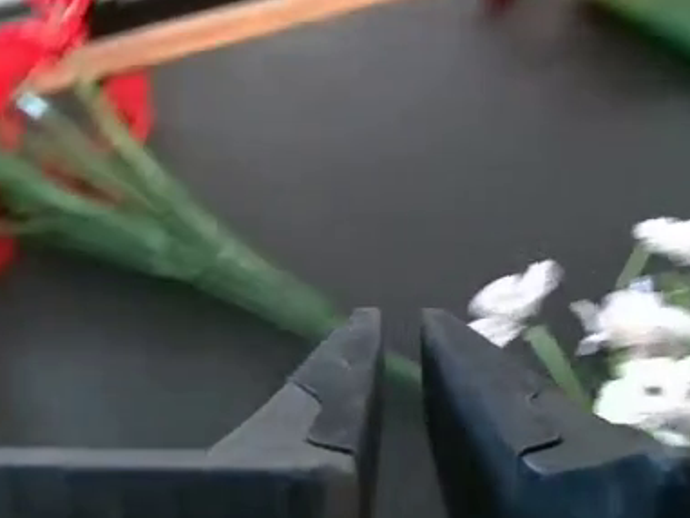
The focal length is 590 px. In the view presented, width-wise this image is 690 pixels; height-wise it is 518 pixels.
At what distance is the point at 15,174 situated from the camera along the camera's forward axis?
245 millimetres

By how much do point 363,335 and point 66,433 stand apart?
17.8 cm

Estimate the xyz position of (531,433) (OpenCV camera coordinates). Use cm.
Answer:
(2.0, 1.9, 6.3)

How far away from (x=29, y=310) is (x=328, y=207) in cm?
13.2

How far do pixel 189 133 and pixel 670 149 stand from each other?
0.769 ft

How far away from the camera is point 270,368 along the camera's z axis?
0.23m

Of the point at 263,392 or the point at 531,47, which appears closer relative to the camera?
the point at 263,392

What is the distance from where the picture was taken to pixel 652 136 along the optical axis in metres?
0.28

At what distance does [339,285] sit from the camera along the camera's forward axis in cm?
24.9

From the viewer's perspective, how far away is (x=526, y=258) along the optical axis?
0.26 metres

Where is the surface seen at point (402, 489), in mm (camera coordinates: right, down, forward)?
(21, 84, 216)

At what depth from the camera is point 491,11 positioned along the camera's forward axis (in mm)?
318

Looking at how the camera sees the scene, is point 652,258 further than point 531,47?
No

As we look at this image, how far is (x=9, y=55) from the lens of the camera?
277 mm

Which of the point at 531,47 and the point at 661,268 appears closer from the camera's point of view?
the point at 661,268

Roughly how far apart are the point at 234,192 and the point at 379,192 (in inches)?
2.60

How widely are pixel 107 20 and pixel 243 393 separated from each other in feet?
0.69

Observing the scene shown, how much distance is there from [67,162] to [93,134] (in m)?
0.02

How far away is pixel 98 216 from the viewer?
0.25 meters

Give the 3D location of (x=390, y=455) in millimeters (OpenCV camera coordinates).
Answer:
(17, 73, 220)

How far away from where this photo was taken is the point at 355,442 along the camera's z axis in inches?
2.40
